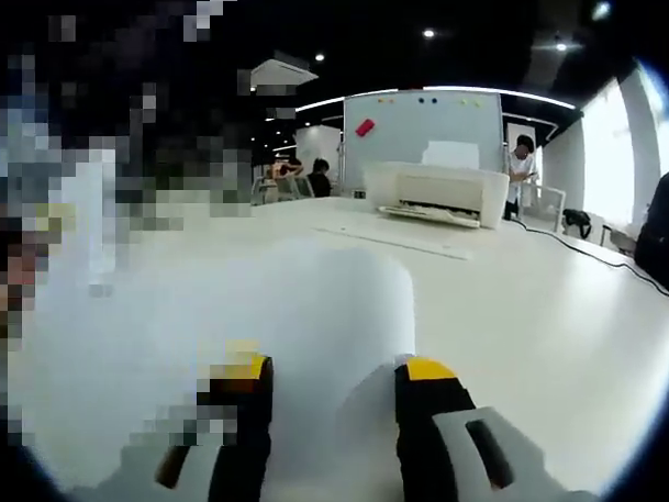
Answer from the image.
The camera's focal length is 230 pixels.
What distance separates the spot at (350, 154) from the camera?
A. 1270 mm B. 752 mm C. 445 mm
A.

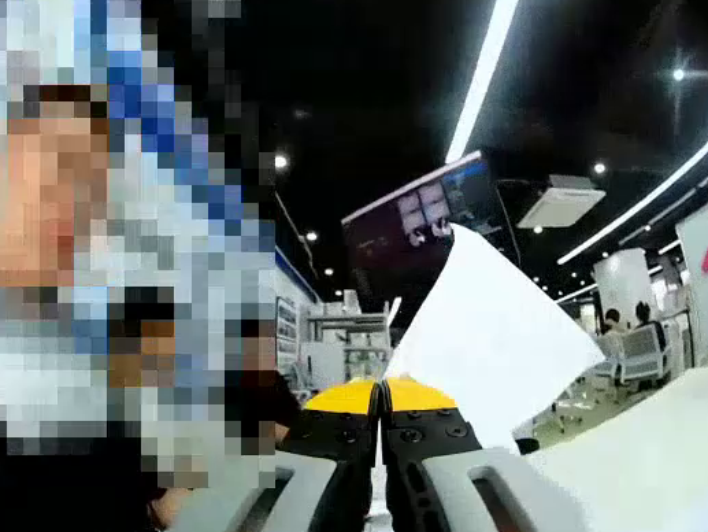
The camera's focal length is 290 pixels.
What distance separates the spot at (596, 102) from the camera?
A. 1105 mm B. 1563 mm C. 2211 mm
B.

